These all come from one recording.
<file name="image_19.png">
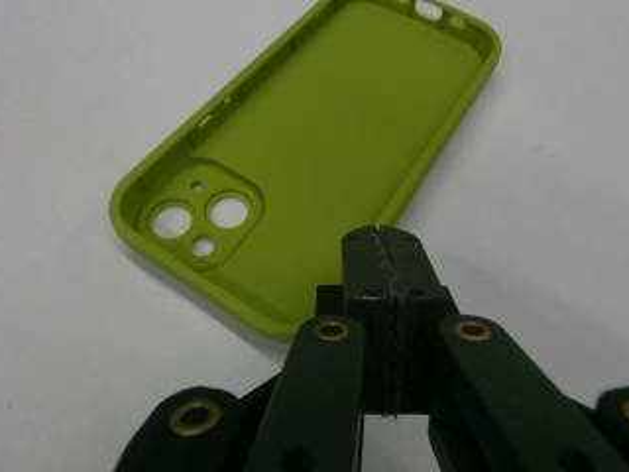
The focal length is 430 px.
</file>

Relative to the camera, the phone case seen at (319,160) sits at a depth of 15.2 cm.
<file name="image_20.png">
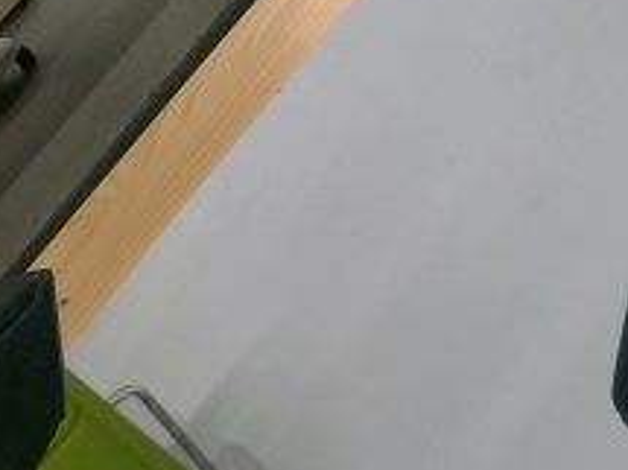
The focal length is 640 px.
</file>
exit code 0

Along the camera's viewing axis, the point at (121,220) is 38.3 cm out.
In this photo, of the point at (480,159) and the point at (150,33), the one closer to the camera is the point at (480,159).
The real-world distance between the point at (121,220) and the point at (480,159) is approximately 21.7 cm.
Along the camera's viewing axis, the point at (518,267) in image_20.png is 25.4 cm out.
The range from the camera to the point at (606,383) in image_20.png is 22.1 cm.
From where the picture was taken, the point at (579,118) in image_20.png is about 27.6 cm away.
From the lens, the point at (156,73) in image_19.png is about 17.2 cm away.
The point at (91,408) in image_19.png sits 11.5 cm from the camera.
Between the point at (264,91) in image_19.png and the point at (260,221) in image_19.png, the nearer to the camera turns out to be the point at (260,221) in image_19.png.
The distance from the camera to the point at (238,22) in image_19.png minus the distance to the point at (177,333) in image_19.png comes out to 6.2 cm.
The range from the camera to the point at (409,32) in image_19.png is 18.3 cm.
